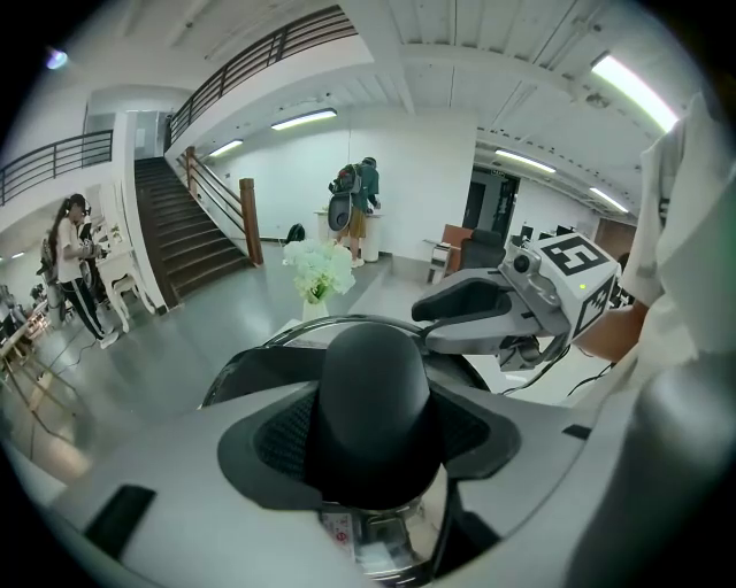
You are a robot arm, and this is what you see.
Length of the straight line joining the spot at 411,169 and the spot at 347,149?
A) 1.62 m
B) 2.33 m
C) 1.13 m
-> C
need distance the spot at 301,219 to the spot at 377,356
A) 2.57 m
B) 1.76 m
C) 3.77 m
-> C
What's the length of the vector from the spot at 212,300 to the spot at 286,324?
A) 1.73 m
B) 7.12 m
C) 2.77 m
D) 4.44 m
-> A
What depth would a depth sensor at the camera report for the spot at 347,149?
A) 5.01 m
B) 2.39 m
C) 22.03 m
D) 10.51 m
-> B
Give me the depth of the spot at 377,356.
A) 0.10 m
B) 0.07 m
-> A
